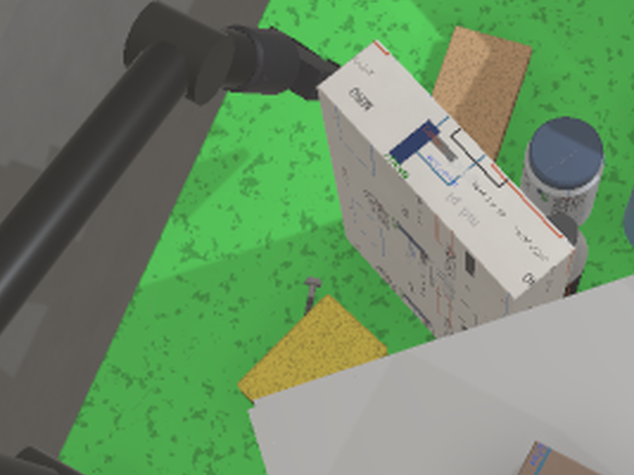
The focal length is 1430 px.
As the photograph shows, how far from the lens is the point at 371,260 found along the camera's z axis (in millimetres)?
1253

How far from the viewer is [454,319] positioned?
1127 millimetres

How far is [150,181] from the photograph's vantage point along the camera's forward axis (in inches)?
62.56

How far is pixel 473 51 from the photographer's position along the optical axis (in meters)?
1.305

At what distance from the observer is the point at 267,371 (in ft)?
4.008
